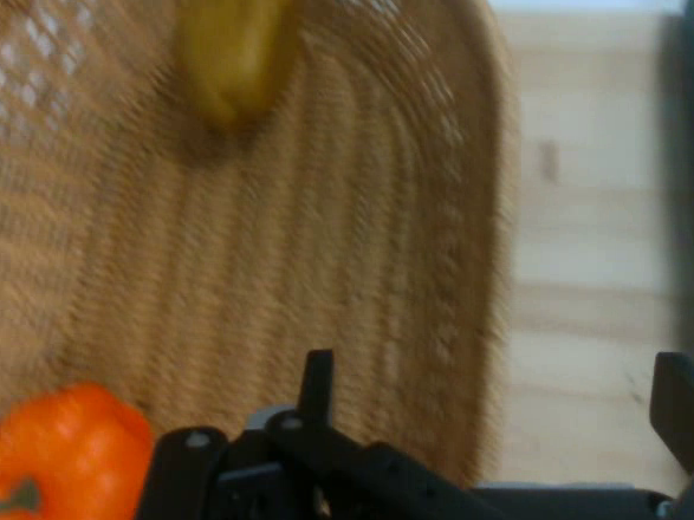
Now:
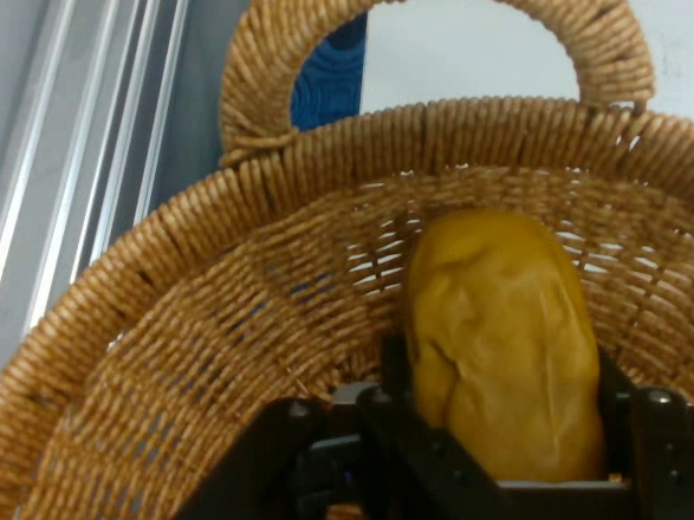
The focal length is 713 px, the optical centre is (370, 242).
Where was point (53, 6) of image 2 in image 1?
out of view
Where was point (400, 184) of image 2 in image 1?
out of view
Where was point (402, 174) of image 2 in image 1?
out of view
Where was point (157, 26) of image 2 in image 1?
out of view
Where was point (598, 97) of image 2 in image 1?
out of view
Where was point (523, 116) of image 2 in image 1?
out of view
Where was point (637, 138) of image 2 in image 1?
out of view
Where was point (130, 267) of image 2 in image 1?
out of view
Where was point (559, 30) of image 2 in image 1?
out of view
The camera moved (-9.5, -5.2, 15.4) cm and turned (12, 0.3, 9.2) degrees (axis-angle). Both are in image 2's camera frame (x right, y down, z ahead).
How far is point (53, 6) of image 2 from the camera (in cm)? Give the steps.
In image 1: out of view, so can't triangulate
Depth by eye ≈ 40.8 cm
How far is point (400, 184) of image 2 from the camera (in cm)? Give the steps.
In image 1: out of view, so can't triangulate
Depth by eye ≈ 19.9 cm
